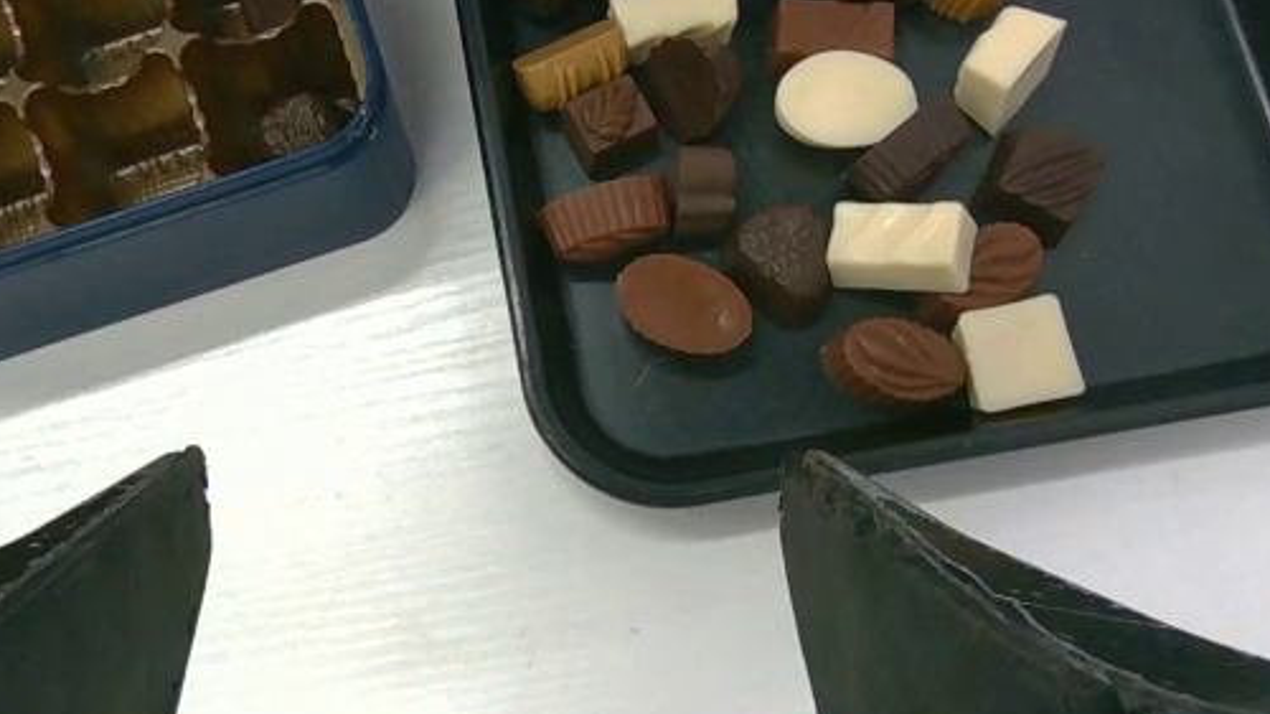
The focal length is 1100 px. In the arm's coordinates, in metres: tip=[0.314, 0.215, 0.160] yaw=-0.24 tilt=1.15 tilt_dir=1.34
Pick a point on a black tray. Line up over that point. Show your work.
Black tray: at (1250, 262)
Where the gripper would land: (518, 559)
Gap right in the picture ≈ 0.206 m
Gap up in the picture ≈ 0.079 m
Picture right, in the arm's axes = (cos(yaw), sin(yaw)) = (cos(-0.24), sin(-0.24)) = (0.971, -0.238)
Picture up, in the arm's axes = (-sin(yaw), cos(yaw)) = (0.238, 0.971)
Move = gap right * picture right + gap up * picture up = 0.206 * (0.971, -0.238) + 0.079 * (0.238, 0.971) = (0.219, 0.028) m
Target = tip + move = (0.314, 0.215) + (0.219, 0.028) = (0.533, 0.243) m
Distance to move = sqrt(0.219^2 + 0.028^2) = 0.221 m
Already lined up (within 0.02 m)? 0.221 >= 0.02, so no
